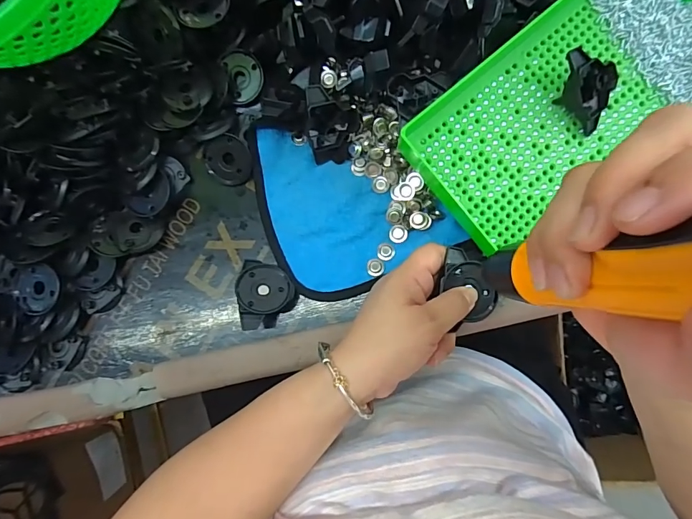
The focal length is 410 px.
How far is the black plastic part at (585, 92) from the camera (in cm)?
29.1
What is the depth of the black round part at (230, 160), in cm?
34.2
